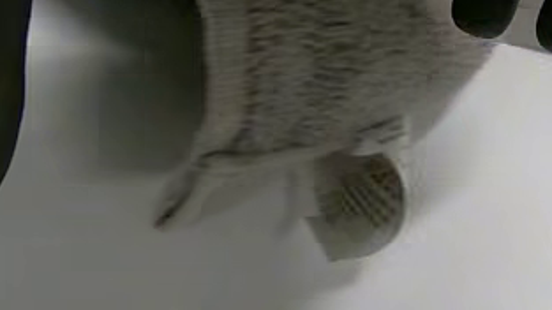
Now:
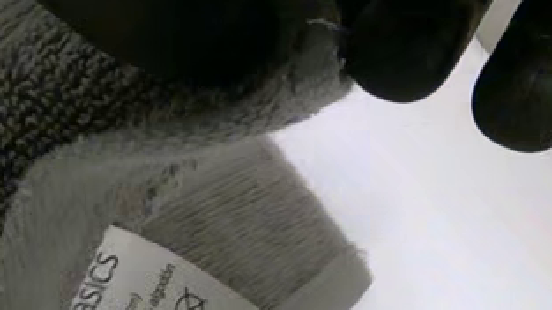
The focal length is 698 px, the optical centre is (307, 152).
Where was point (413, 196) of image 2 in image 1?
out of view
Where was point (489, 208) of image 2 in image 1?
out of view
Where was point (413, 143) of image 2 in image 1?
out of view
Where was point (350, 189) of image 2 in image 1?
out of view
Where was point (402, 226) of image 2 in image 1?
out of view
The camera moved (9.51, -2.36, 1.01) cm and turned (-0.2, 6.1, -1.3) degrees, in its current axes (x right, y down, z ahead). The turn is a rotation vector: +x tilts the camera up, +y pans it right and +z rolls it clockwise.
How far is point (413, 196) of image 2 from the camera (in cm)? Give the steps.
Same point in image 1: out of view, so can't triangulate
Estimated depth ≈ 43.0 cm
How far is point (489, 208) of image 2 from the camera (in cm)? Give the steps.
Same point in image 1: out of view, so can't triangulate
Estimated depth ≈ 47.1 cm
